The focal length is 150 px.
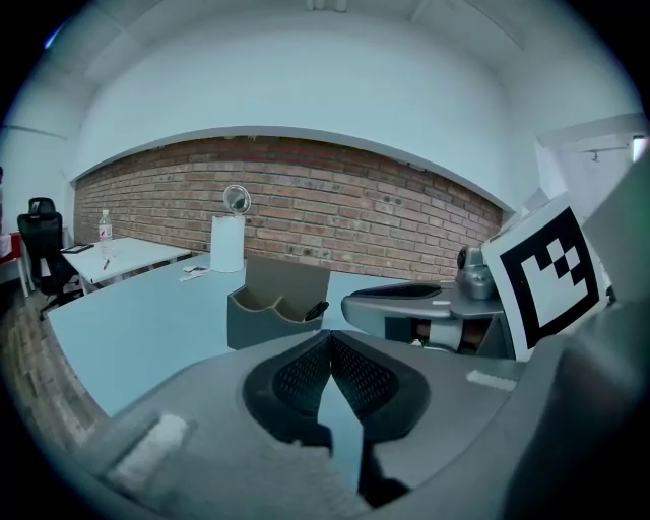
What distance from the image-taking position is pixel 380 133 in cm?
55.9

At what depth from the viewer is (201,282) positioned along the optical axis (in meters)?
0.415

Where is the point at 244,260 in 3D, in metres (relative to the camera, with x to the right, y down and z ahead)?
(-0.414, 0.007, 0.722)

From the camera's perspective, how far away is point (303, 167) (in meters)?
0.692

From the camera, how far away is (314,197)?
2.380ft

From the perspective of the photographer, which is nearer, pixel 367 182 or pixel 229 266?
pixel 229 266

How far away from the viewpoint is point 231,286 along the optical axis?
1.431ft

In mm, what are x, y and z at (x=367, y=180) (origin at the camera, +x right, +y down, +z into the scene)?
(210, -405, 721)

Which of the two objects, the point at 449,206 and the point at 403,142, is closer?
the point at 403,142

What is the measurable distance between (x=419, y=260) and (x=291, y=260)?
2.379 feet

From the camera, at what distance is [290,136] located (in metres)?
0.615

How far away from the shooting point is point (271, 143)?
2.149ft

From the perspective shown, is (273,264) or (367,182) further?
(367,182)

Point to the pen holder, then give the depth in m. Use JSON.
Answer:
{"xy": [266, 313], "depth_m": 0.214}

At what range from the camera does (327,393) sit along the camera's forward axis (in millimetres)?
180

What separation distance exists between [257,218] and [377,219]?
615 millimetres

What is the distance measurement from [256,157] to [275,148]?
4.33 inches

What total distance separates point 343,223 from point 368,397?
0.740 m
